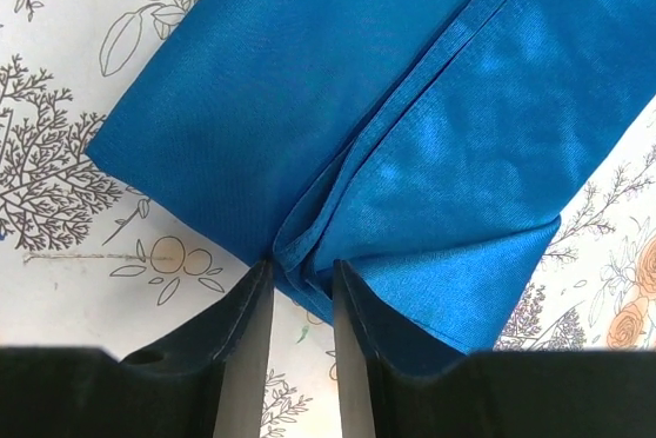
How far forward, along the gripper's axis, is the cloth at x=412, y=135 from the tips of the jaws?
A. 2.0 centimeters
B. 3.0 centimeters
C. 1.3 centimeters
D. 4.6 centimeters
D
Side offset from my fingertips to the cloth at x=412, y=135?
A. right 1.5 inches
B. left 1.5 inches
A
